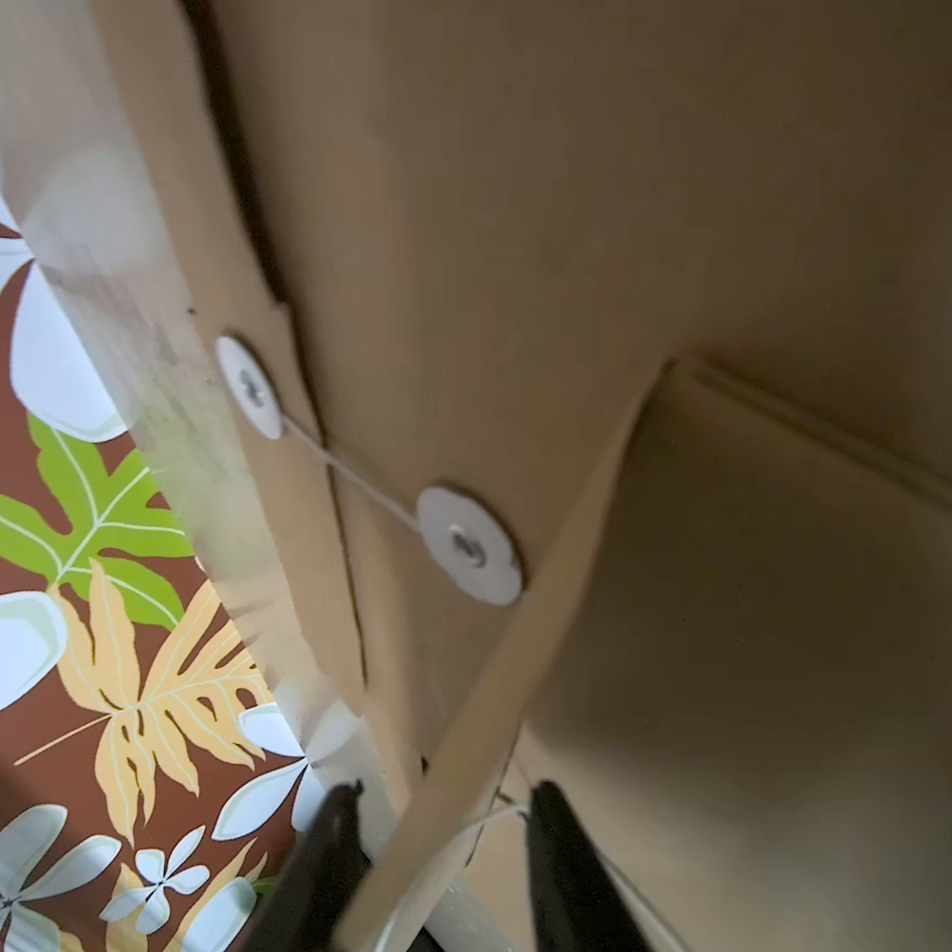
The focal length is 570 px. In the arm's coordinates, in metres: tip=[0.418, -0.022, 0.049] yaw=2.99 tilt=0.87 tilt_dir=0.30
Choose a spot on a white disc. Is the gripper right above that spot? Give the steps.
White disc: pixel (242, 368)
Where the gripper would land: (536, 713)
Gap right in the image ~ -0.088 m
Gap up in the image ~ 0.029 m
Image right, in the arm's axes = (cos(yaw), sin(yaw)) = (cos(2.99), sin(2.99)) = (-0.989, 0.151)
Image up, in the arm's axes = (-sin(yaw), cos(yaw)) = (-0.151, -0.989)
Move = gap right * image right + gap up * image up = -0.088 * (-0.989, 0.151) + 0.029 * (-0.151, -0.989) = (0.083, -0.042) m
Target = tip + move = (0.418, -0.022) + (0.083, -0.042) = (0.501, -0.064) m
Distance to move = sqrt(0.083**2 + (-0.042)**2) = 0.093 m
Lined up (within 0.02 m)? 0.093 >= 0.02, so no
